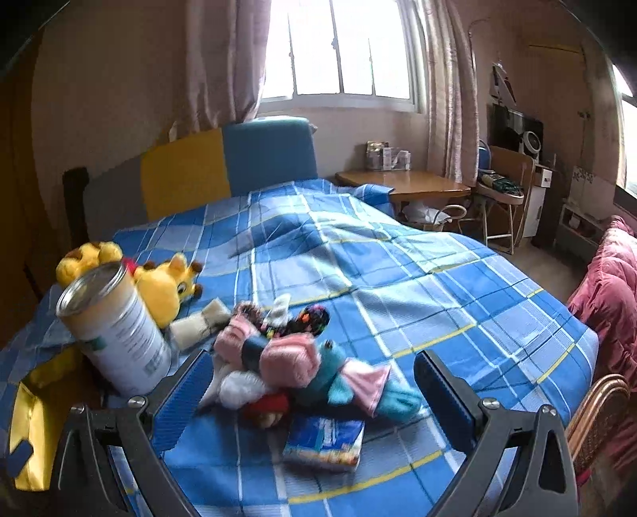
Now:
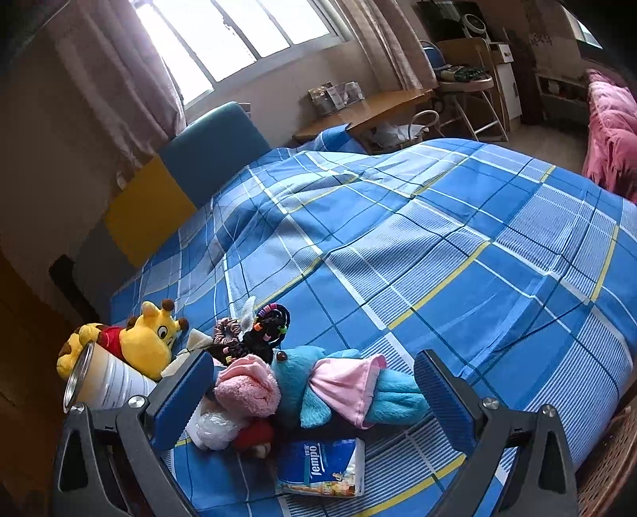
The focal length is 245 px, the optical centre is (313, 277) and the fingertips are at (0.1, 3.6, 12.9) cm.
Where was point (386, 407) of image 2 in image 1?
[391, 403]
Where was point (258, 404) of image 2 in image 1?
[303, 374]
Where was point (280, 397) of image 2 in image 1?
[315, 375]
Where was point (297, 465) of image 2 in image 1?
[310, 434]
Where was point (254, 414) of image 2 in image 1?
[293, 382]
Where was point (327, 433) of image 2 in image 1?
[342, 413]
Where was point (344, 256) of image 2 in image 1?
[368, 295]
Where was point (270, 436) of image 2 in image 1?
[285, 408]
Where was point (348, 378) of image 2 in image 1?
[371, 374]
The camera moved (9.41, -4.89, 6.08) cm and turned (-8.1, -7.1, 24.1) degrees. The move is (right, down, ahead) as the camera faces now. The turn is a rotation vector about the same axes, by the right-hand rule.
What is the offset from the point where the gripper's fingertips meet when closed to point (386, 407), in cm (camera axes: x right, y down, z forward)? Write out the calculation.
Same point in image 1: (391, 403)
Lens distortion: large, but it mostly cancels out here
With the camera's turn undone = (391, 403) rotated by (8.1, 7.1, -24.1) degrees = (459, 320)
Parallax in y = 320 − 407 = -87 px
Pixels from centre = 320 − 277 = 43 px
Depth = (focal length × move down − pixels from centre × move ahead) / parallax = (245 × (-4.89) − 43 × 6.08) / (-87) = (-1198.05 − 261.44) / (-87) = -1459.49 / (-87) = 16.8 cm
Right of the camera ≈ 5.8 cm
Down from the camera ≈ 10.3 cm
Offset = (right, down, depth) − fingertips = (5.8, 10.3, 16.8) − (0.1, 3.6, 12.9) = (5.7, 6.7, 3.9) cm
Would the fingertips close on that exact spot? no
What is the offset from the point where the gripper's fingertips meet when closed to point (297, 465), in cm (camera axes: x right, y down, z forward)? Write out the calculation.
Same point in image 1: (310, 434)
Lens distortion: too large to triangulate
Depth by eye ≈ 16.1 cm
Right of the camera ≈ -1.3 cm
Down from the camera ≈ 15.8 cm
Offset = (right, down, depth) − fingertips = (-1.3, 15.8, 16.1) − (0.1, 3.6, 12.9) = (-1.4, 12.2, 3.2) cm
Would the fingertips close on that exact spot? no
